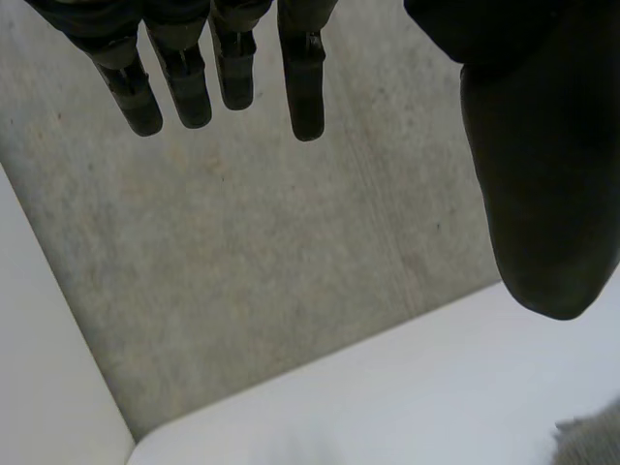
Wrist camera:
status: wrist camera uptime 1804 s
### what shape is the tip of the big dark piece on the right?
it's rounded, like the end of a thumb.

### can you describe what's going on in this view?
a dark robotic hand is reaching in from the top, over a flat grey-brown surface. smooth white surfaces border it on the left and along the bottom, and there's a bit of something fuzzy and grey in the bottom right corner. the hand doesn't seem to be holding anything.

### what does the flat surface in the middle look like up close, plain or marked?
it's mottled, with small dark specks and some faint streaks.

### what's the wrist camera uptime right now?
the wrist camera uptime is 1804 s.

### Looking at this photo, what's the depth of the white side wall located at (39, 368)?
523 mm

